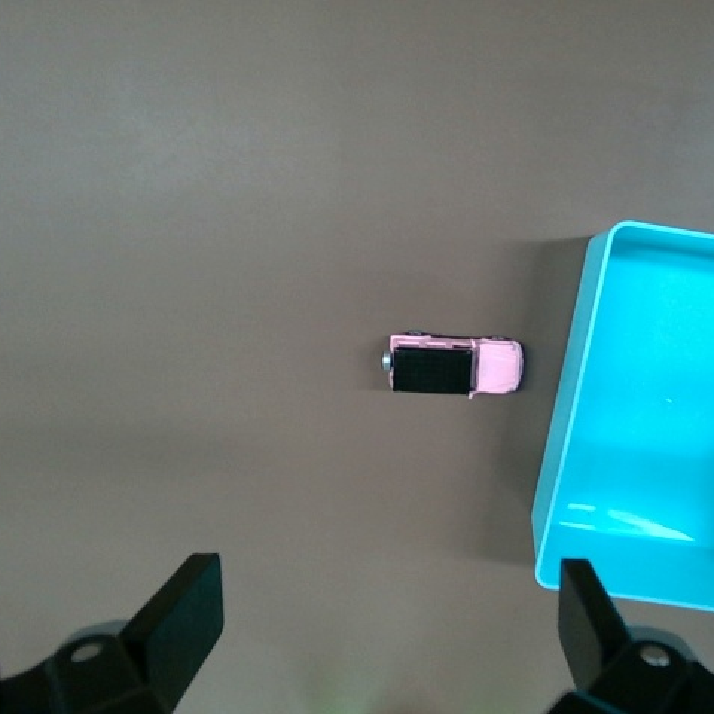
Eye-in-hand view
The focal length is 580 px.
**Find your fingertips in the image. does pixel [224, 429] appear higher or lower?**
higher

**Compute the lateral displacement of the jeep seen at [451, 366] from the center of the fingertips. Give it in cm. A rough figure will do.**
right 3 centimetres

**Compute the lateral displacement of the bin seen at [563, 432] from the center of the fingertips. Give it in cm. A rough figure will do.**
right 12 centimetres

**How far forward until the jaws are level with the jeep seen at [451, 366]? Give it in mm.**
354 millimetres

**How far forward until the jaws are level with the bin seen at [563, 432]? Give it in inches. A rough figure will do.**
12 inches

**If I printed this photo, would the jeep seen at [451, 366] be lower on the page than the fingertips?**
no

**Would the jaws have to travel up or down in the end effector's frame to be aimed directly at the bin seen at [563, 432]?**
down

